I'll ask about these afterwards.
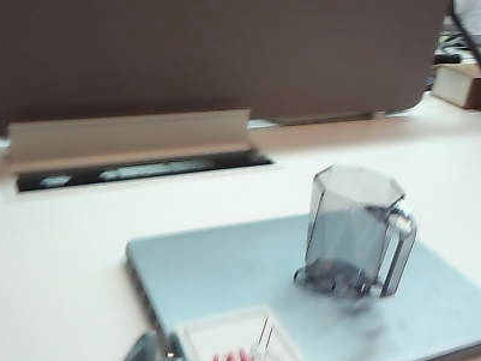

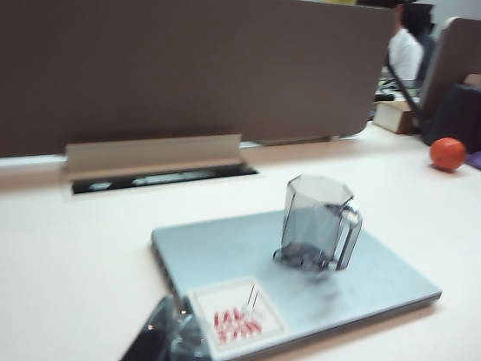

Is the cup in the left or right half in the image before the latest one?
right
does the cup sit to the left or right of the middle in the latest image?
right
